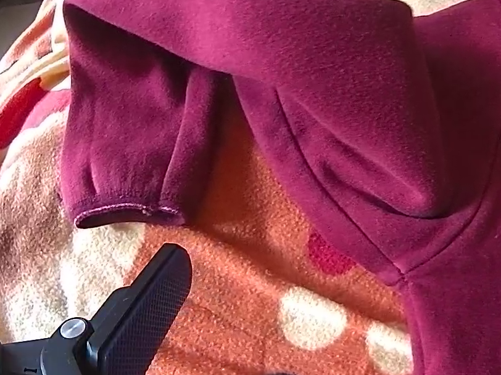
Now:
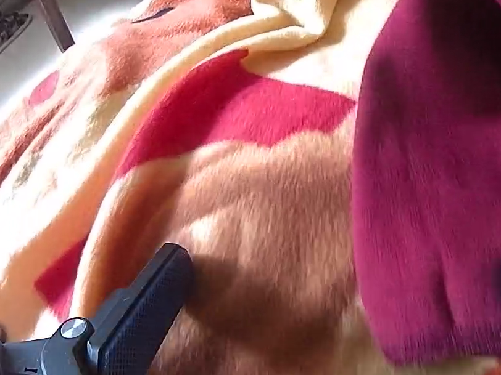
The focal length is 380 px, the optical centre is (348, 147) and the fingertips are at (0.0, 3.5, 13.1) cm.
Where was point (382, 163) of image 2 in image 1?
[79, 118]
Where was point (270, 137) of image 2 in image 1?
[39, 122]
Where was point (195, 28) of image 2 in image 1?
[24, 71]
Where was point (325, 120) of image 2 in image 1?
[62, 105]
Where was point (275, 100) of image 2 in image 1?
[47, 102]
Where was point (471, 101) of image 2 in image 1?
[128, 71]
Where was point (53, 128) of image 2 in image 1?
out of view
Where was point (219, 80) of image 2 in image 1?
[28, 100]
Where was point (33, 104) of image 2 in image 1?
out of view
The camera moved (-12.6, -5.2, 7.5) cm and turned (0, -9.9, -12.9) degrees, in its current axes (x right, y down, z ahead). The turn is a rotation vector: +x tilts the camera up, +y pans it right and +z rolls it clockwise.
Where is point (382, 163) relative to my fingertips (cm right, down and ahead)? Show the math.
In image 1: (79, 118)
Lens distortion: too large to triangulate
Estimated depth ≈ 12.8 cm
Right of the camera = (x - centre x) · depth / focal length = (382 - 348) · 12.8 / 380 = 1.1 cm
Down from the camera = (y - centre y) · depth / focal length = (163 - 147) · 12.8 / 380 = 0.5 cm
Offset = (right, down, depth) - fingertips = (1.1, 0.5, 12.8) - (0.0, 3.5, 13.1) = (1.1, -3.0, -0.3) cm
Would the fingertips close on that exact spot? no
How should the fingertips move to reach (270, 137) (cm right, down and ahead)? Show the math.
In image 1: (39, 122)
Lens distortion: too large to triangulate
Estimated depth ≈ 13.7 cm
Right of the camera = (x - centre x) · depth / focal length = (270 - 348) · 13.7 / 380 = -2.8 cm
Down from the camera = (y - centre y) · depth / focal length = (137 - 147) · 13.7 / 380 = -0.4 cm
Offset = (right, down, depth) - fingertips = (-2.8, -0.4, 13.7) - (0.0, 3.5, 13.1) = (-2.8, -3.9, 0.6) cm
Would the fingertips close on that exact spot? no
